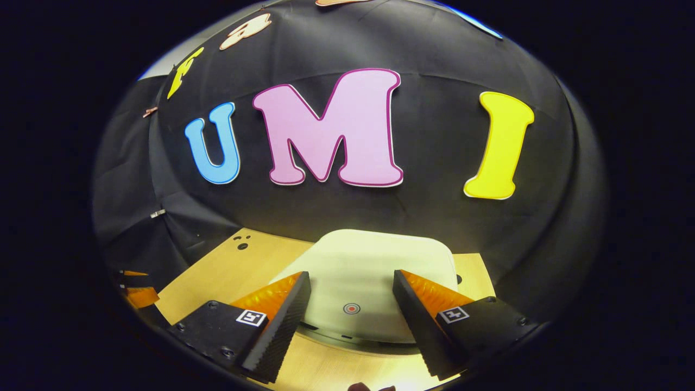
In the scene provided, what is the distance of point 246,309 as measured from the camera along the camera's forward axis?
7.3 cm

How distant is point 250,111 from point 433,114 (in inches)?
16.78

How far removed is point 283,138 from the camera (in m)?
0.369

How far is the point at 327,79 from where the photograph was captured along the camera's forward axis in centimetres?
26.9

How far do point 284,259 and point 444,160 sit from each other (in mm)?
607

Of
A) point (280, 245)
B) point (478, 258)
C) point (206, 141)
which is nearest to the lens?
point (206, 141)

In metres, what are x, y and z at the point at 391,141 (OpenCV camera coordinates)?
(0.088, -0.135, 0.321)

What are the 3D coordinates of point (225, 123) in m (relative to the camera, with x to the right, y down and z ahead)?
(-0.353, -0.259, 0.366)

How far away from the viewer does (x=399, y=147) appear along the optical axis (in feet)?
1.070

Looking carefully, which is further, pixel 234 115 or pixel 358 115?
pixel 234 115

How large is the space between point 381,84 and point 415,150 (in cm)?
16.5

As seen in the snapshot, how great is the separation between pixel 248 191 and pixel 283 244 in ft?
0.931

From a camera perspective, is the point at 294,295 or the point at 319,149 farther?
the point at 319,149

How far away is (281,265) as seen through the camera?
546 mm

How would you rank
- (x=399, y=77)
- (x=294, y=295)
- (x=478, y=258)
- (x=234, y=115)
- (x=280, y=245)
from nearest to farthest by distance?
(x=294, y=295)
(x=399, y=77)
(x=234, y=115)
(x=478, y=258)
(x=280, y=245)

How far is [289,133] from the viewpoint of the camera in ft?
1.177

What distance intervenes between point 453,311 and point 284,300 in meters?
0.104

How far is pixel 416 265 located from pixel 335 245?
118mm

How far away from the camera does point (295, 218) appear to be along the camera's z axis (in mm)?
554

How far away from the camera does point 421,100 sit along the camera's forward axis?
0.833ft

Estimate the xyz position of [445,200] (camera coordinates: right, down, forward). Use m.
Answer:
(0.238, -0.003, 0.377)

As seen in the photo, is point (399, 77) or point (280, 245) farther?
point (280, 245)

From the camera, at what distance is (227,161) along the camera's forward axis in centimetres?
44.6
